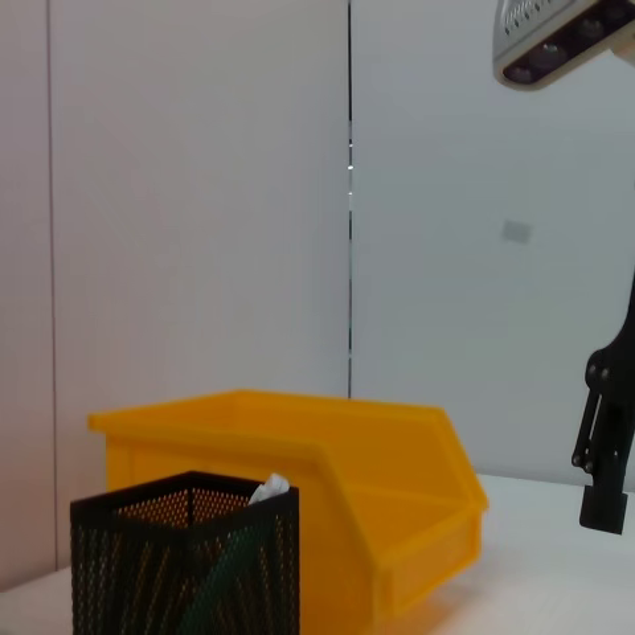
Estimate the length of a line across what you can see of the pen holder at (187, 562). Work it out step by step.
Physical size ≈ 9.6 cm
Edges: (72, 553), (298, 553)
Size in the image = 298 - 72 = 226 px
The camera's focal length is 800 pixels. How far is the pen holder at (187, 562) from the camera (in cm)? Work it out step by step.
Depth = focal length * physical size / size in the image = 800 * 9.6 / 226 = 34.0 cm
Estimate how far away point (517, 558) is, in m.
0.607
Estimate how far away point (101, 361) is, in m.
0.616
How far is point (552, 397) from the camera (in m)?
0.848
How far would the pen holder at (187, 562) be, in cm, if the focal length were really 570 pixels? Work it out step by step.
Depth = focal length * physical size / size in the image = 570 * 9.6 / 226 = 24.2 cm
